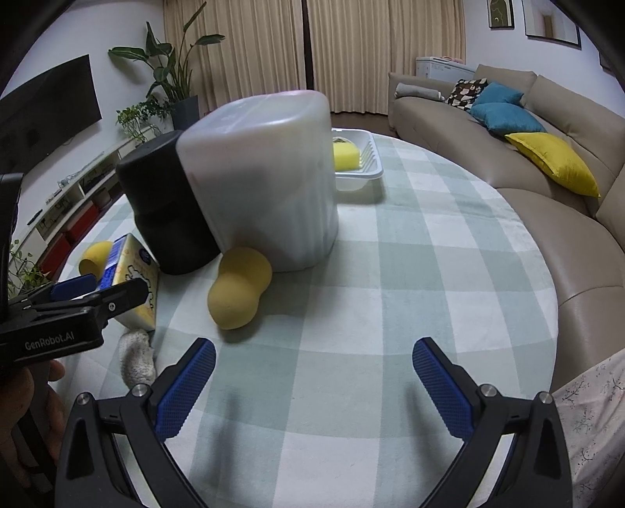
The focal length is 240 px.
the yellow peanut-shaped sponge near (244, 276)–the white tray near (348, 180) distance ... 6.2 inches
physical length of the yellow peanut-shaped sponge near (244, 276) ... 2.2 inches
greater camera distance (the white tray, the yellow peanut-shaped sponge near (244, 276)) ... The white tray
